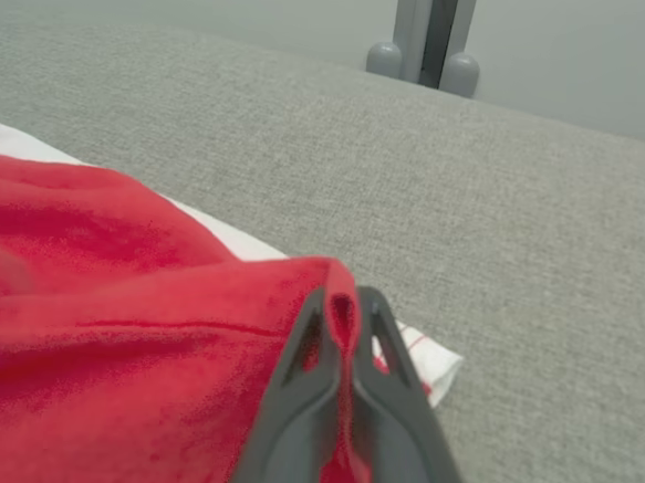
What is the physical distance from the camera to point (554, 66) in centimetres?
56.5

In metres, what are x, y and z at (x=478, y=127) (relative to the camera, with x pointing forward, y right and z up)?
(0.260, 0.074, 0.053)

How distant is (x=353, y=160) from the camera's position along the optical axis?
22.2 centimetres

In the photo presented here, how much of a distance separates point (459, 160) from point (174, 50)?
0.172 m

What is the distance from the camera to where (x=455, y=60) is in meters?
0.596

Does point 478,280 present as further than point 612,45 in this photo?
No

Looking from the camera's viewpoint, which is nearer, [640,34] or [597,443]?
[597,443]

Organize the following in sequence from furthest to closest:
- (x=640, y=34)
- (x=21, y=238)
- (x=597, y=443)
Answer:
1. (x=640, y=34)
2. (x=21, y=238)
3. (x=597, y=443)

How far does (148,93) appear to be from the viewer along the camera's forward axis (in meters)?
0.259

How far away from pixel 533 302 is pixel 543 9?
47.2cm

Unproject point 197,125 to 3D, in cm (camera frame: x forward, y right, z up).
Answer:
(23.8, -5.2, 4.8)

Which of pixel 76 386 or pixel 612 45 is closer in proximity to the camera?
pixel 76 386

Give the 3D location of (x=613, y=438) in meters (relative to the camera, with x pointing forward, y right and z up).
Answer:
(0.129, 0.075, -0.050)

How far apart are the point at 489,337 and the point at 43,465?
4.55 inches

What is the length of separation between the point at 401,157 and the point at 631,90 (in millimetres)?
440

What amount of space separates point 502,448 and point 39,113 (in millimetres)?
222

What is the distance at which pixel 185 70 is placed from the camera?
28.6 cm

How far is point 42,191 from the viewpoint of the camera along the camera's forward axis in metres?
0.155

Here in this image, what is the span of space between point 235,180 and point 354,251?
0.057 m

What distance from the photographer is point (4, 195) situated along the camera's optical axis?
0.153 metres

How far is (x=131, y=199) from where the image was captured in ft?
0.520

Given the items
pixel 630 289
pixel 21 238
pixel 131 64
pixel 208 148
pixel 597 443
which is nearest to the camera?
pixel 597 443

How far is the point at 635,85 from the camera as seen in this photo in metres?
0.544
